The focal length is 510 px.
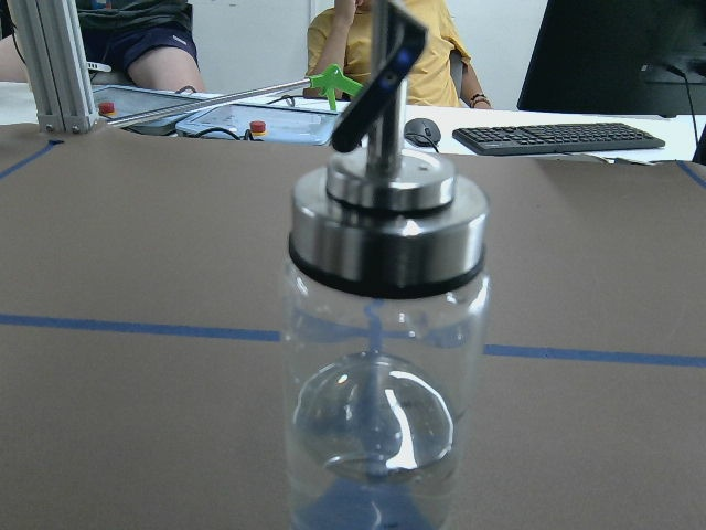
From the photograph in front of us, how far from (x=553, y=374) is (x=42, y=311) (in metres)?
0.34

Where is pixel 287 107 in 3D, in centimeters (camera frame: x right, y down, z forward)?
(-14.6, -33.8, 111.0)

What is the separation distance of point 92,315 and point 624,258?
0.43m

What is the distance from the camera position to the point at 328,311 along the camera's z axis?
122 millimetres

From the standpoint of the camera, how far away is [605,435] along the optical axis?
278 millimetres

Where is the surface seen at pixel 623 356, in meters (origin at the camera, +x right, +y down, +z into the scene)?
(0.178, 0.061, 0.337)

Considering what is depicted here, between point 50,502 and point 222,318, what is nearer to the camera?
point 50,502

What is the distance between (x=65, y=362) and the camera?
0.30m

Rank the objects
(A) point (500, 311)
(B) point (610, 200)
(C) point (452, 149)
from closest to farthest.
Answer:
(A) point (500, 311)
(B) point (610, 200)
(C) point (452, 149)

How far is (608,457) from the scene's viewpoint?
0.872 feet

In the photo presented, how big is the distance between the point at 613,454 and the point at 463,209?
216mm

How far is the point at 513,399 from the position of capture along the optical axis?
0.30 metres

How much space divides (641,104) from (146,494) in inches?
33.06

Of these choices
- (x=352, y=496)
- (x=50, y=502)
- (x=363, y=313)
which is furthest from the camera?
(x=50, y=502)

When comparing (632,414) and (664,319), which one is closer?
(632,414)

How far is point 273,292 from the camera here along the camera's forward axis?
38.0 cm

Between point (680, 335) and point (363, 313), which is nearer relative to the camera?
point (363, 313)

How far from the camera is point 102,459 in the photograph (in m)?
0.25

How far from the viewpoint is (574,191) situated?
0.59 metres

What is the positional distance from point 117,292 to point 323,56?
1.31 m

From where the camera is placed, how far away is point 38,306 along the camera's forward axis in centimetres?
34.9

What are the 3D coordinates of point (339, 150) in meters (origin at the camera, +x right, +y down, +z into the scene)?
(-0.004, -0.027, 0.121)

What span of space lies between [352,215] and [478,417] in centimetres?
20.7
